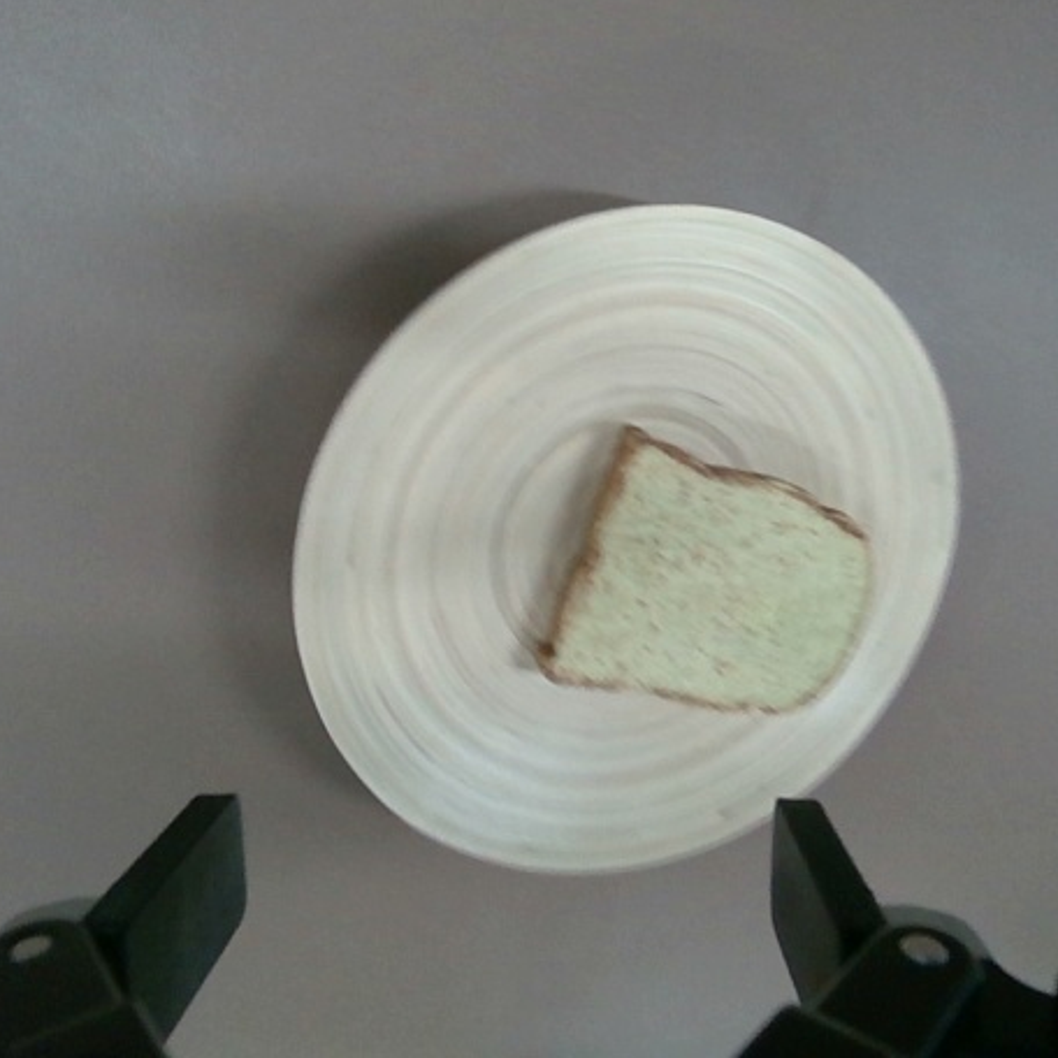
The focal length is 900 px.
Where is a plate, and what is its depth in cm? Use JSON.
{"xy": [444, 569], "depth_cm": 38.4}
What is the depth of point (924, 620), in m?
0.443
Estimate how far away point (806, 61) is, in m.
0.383
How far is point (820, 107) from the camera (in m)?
0.392
